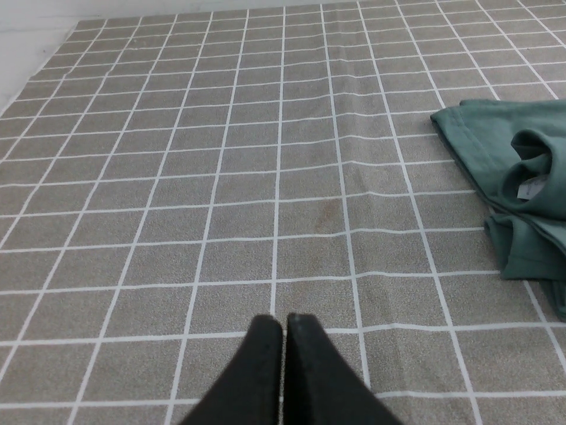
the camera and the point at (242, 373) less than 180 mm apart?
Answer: yes
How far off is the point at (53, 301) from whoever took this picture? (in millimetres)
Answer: 312 mm
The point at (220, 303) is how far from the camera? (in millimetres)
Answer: 307 mm
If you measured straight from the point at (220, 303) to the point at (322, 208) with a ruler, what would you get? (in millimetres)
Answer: 107 mm
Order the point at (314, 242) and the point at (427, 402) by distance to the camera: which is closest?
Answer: the point at (427, 402)
